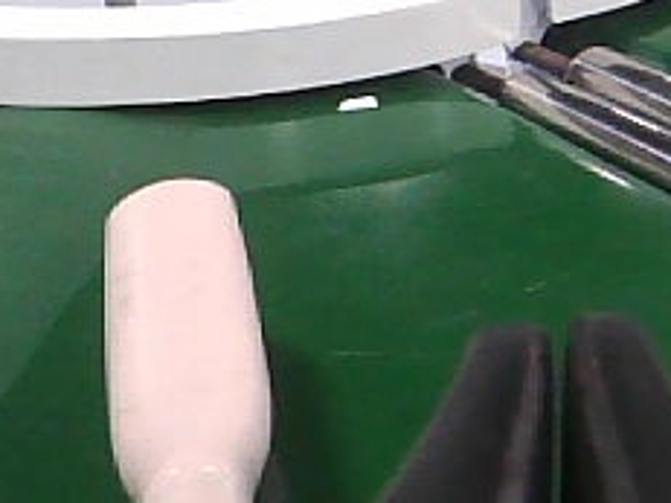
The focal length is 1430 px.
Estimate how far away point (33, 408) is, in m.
0.429
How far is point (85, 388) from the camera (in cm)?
43.9
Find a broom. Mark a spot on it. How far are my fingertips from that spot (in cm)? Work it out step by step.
Where the fingertips would meet: pixel (551, 422), depth ≈ 12.0 cm
Broom: pixel (184, 408), depth ≈ 32.9 cm
Ahead = object depth - fingertip depth = 32.9 - 12.0 = 20.9 cm
Right of the fingertips ≈ -8.4 cm
Down from the fingertips ≈ 4.9 cm
Straight-line distance = √(ahead² + right² + down²) = √(20.9² + (-8.4)² + 4.9²) = 23.1 cm
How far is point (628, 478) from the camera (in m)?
0.094
